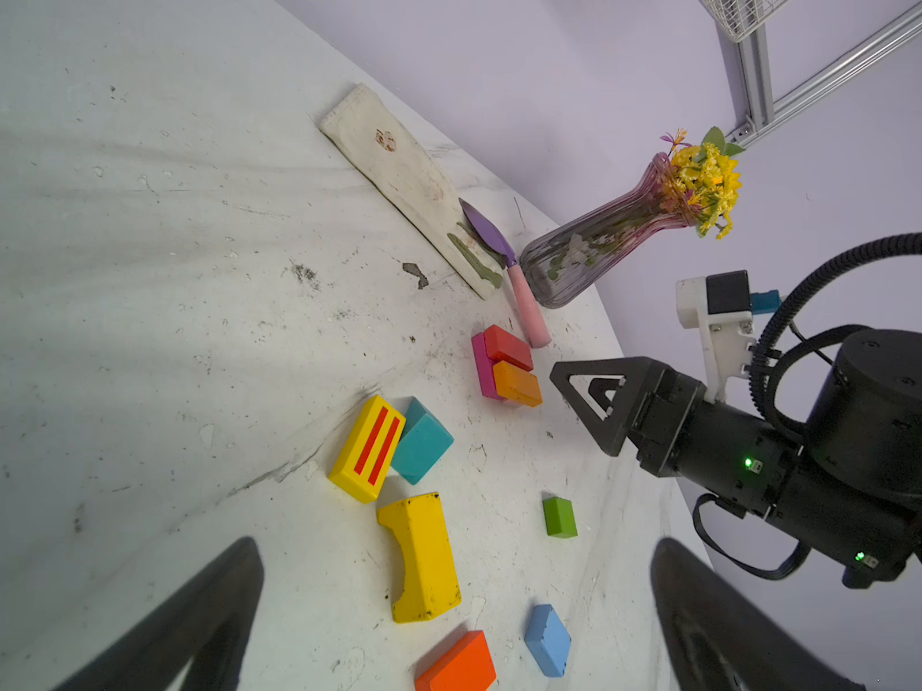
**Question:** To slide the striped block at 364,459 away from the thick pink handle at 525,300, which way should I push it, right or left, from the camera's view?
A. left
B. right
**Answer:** A

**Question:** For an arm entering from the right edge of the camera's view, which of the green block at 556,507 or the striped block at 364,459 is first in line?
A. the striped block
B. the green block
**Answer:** B

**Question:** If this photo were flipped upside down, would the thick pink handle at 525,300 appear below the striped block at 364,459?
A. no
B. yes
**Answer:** B

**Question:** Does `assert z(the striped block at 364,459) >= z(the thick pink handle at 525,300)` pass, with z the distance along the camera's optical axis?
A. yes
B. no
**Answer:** B

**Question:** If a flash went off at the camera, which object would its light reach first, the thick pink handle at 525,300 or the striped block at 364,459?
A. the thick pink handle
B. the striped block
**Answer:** B

